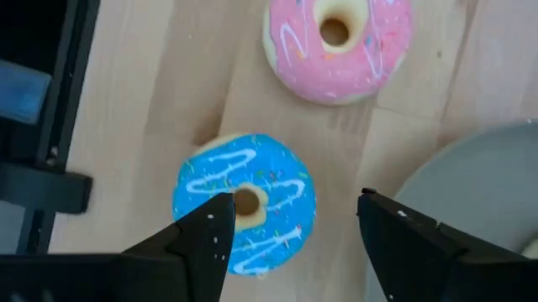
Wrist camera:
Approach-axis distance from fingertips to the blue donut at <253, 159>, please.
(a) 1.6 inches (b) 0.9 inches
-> a
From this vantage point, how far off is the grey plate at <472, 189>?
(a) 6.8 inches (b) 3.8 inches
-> a
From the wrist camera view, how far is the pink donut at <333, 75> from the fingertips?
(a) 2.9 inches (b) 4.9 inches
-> a
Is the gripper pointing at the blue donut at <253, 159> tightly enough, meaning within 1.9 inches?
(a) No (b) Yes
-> b
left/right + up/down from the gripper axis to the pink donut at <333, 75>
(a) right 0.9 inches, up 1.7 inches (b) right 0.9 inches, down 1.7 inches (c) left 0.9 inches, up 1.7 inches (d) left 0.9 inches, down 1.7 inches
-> a
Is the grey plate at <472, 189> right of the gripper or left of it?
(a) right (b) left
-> a
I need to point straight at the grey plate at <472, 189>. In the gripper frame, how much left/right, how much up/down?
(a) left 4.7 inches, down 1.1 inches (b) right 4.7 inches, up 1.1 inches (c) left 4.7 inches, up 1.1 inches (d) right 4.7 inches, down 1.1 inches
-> d
